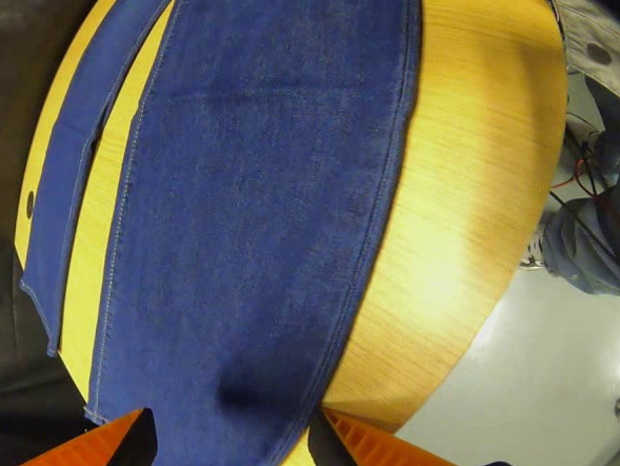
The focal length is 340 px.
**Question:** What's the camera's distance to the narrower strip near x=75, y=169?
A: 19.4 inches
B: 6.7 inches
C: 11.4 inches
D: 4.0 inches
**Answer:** C

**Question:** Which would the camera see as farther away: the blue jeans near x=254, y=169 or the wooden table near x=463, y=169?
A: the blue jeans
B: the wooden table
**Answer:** A

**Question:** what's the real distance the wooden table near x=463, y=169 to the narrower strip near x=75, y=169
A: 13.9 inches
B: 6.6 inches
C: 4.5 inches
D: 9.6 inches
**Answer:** A

